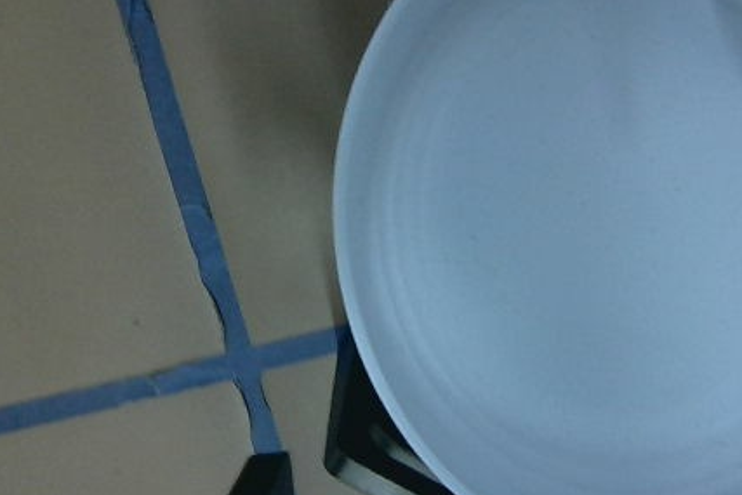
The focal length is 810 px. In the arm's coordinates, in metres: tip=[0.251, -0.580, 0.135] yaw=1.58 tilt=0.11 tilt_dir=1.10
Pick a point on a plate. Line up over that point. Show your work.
Plate: at (649, 186)
Spot straight below the gripper: (483, 318)
Offset right in the picture ≈ 0.055 m
Offset up in the picture ≈ 0.037 m
Picture right, in the arm's axes = (cos(yaw), sin(yaw)) = (cos(1.58), sin(1.58)) = (-0.009, 1.000)
Picture up, in the arm's axes = (-sin(yaw), cos(yaw)) = (-1.000, -0.009)
Move = offset right × picture right + offset up × picture up = 0.055 × (-0.009, 1.000) + 0.037 × (-1.000, -0.009) = (-0.037, 0.055) m
Goal = tip + move = (0.251, -0.580) + (-0.037, 0.055) = (0.214, -0.525) m
Distance to move = √((-0.037)² + 0.055²) = 0.066 m
Lined up to begin with (within 0.02 m)? 0.066 ≥ 0.02, so no
